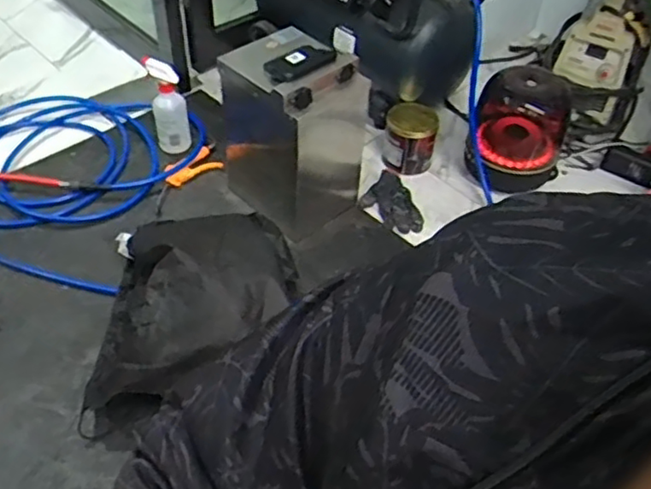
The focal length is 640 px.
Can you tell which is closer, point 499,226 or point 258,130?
point 499,226

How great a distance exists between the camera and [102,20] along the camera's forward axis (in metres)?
1.74

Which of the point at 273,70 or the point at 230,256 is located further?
the point at 273,70

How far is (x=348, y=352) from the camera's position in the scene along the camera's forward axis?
11.54 inches

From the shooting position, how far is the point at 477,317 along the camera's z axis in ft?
0.76

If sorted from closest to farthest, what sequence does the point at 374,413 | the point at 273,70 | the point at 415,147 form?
the point at 374,413
the point at 273,70
the point at 415,147

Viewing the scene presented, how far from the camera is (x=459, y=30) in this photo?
55.21 inches

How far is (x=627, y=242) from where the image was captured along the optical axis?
0.23m

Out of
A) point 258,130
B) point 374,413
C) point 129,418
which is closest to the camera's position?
point 374,413

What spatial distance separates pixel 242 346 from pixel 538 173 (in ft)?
3.91

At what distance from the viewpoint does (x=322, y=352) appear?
0.31m

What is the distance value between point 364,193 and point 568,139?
0.53m

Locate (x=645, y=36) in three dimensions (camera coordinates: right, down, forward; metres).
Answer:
(0.753, -0.490, 1.517)

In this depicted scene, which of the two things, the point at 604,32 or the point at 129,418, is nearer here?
the point at 129,418

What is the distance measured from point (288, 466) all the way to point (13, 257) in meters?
1.07

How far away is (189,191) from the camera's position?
1380mm

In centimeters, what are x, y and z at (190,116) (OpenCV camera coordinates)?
(-30.9, -29.3, 147.9)

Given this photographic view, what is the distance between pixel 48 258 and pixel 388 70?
0.85 meters

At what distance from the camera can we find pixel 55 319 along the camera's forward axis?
45.36 inches

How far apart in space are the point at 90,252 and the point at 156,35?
0.63 m

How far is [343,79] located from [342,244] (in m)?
0.32

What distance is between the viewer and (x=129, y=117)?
4.960 feet

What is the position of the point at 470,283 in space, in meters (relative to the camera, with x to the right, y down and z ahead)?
(0.053, 0.014, 0.237)
